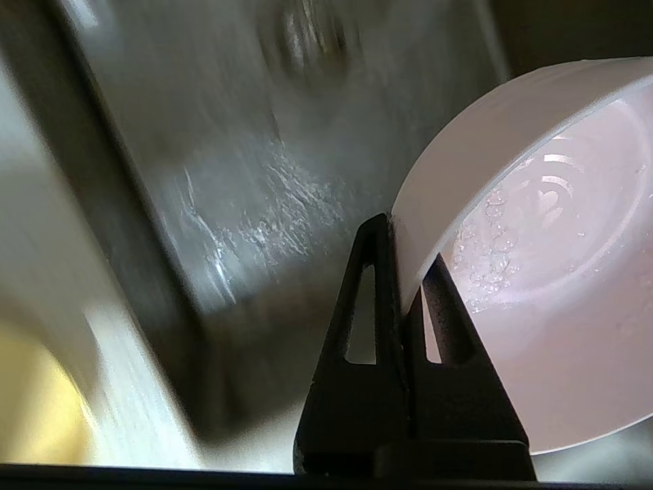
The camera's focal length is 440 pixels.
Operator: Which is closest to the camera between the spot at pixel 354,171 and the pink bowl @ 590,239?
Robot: the pink bowl @ 590,239
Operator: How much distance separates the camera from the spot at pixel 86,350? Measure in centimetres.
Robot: 28.3 cm
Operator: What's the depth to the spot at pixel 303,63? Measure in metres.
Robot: 0.519 m
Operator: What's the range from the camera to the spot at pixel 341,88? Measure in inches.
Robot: 20.9 in
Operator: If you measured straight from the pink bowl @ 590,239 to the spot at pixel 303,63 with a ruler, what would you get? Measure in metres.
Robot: 0.426 m
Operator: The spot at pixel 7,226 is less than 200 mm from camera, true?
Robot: no
